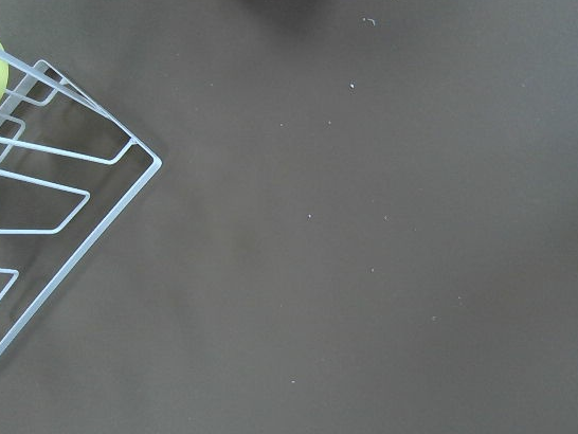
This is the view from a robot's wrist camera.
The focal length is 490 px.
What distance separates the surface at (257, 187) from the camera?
39.9 centimetres
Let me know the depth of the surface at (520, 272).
37.5 centimetres
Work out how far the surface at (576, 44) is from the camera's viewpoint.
38.2 centimetres
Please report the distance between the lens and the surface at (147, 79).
41.4 centimetres
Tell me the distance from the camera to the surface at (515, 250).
37.7 centimetres
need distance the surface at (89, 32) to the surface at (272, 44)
15.5 centimetres
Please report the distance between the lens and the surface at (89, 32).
42.1 centimetres
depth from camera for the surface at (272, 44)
40.6 centimetres
